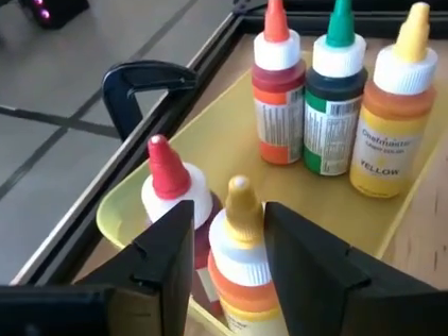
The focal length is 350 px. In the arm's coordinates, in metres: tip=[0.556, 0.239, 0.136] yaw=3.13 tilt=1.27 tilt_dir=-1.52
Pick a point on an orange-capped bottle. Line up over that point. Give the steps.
Orange-capped bottle: at (240, 252)
Going straight down, the gripper lands at: (235, 219)
Offset right in the picture ≈ 0.000 m
Offset up in the picture ≈ -0.006 m
Picture right, in the arm's axes = (cos(yaw), sin(yaw)) = (cos(3.13), sin(3.13)) = (-1.000, 0.012)
Picture up, in the arm's axes = (-sin(yaw), cos(yaw)) = (-0.012, -1.000)
Move = offset right × picture right + offset up × picture up = 0.000 × (-1.000, 0.012) + (-0.006) × (-0.012, -1.000) = (0.000, 0.006) m
Target = tip + move = (0.556, 0.239) + (0.000, 0.006) = (0.556, 0.245) m
Length of the move = √(0.000² + 0.006²) = 0.006 m
Already lined up (within 0.02 m)? 0.006 < 0.02, so yes
